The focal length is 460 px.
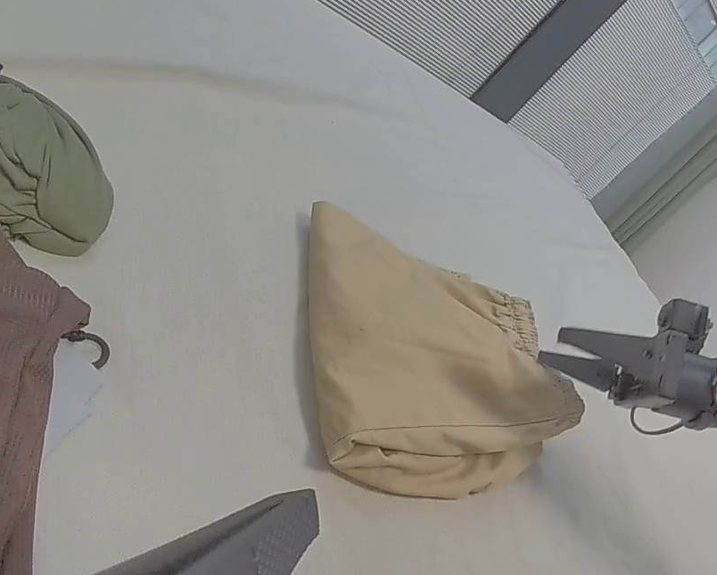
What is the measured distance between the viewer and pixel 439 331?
0.384 metres

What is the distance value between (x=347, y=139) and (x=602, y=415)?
0.507 m

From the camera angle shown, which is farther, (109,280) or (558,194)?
(558,194)

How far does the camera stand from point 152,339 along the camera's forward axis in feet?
0.986

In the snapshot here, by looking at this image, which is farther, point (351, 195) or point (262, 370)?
point (351, 195)

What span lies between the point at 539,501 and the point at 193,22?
0.686m

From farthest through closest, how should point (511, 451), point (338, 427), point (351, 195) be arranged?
1. point (351, 195)
2. point (511, 451)
3. point (338, 427)

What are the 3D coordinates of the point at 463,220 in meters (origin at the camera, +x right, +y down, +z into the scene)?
(0.155, -0.102, 0.687)

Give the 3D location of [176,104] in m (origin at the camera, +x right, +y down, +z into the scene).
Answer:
(-0.189, -0.175, 0.453)

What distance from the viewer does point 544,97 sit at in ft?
4.723

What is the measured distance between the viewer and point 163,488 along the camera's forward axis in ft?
0.808

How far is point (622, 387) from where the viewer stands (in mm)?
303

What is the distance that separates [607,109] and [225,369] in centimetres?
172.4

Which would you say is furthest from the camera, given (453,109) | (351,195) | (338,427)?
(453,109)

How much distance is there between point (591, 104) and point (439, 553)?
1667 mm

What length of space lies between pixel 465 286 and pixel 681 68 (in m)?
1.675

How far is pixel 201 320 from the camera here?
32.9cm

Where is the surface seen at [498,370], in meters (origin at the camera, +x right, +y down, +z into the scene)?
(0.113, 0.071, 0.374)

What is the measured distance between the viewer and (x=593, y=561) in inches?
14.03

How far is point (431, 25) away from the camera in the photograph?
1284 millimetres

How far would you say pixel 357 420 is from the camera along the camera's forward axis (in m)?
0.298

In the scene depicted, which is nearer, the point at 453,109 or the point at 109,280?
the point at 109,280

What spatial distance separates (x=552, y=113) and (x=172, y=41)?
4.518ft
